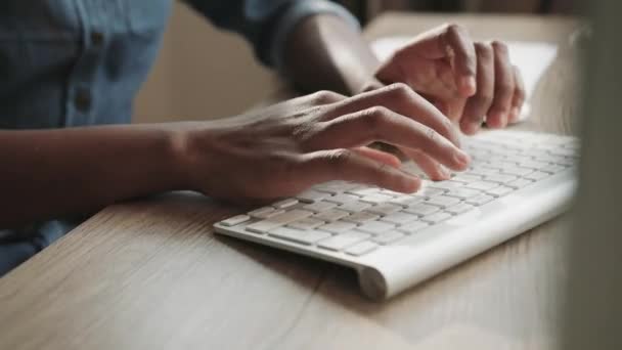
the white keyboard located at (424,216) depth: 0.661 meters
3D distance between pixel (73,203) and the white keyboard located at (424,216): 0.249 meters
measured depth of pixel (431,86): 0.880 meters
